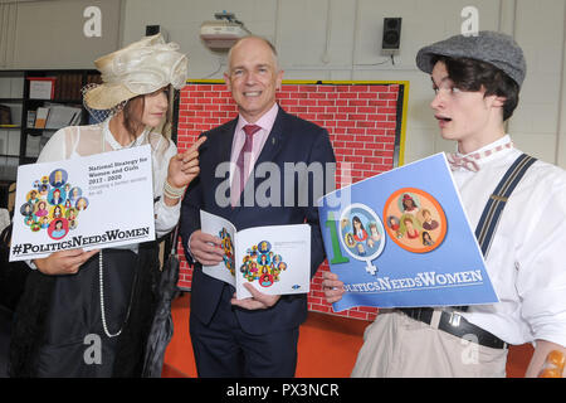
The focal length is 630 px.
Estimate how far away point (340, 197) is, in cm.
160.6
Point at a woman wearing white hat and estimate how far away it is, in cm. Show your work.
Location: (123, 278)
Edge pixels: (68, 374), (159, 34)
Apparent span = sqrt((159 - 68)**2 + (374 - 34)**2) = 352 px
True span ~ 103.0 cm
Distance = focal length * true span / apparent span = 630 * 103.0 / 352 = 184.3 cm
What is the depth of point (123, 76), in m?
1.886
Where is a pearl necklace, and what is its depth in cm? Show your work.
Location: (101, 278)
Edge pixels: (103, 127), (111, 336)
Apparent span = sqrt((111 - 103)**2 + (336 - 127)**2) = 209 px
True span ~ 60.6 cm
Distance = focal length * true span / apparent span = 630 * 60.6 / 209 = 182.7 cm
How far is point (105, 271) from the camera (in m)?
1.829
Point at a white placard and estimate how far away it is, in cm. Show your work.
Location: (83, 203)
Edge pixels: (14, 223), (151, 184)
Apparent span = sqrt((151 - 14)**2 + (223 - 184)**2) = 142 px
True span ~ 37.9 cm
Distance = focal length * true span / apparent span = 630 * 37.9 / 142 = 168.1 cm
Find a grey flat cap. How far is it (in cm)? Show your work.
Location: (479, 52)
Edge pixels: (420, 49), (523, 56)
Apparent span = sqrt((523 - 420)**2 + (56 - 49)**2) = 103 px
True span ~ 24.8 cm
Distance = focal length * true span / apparent span = 630 * 24.8 / 103 = 151.7 cm
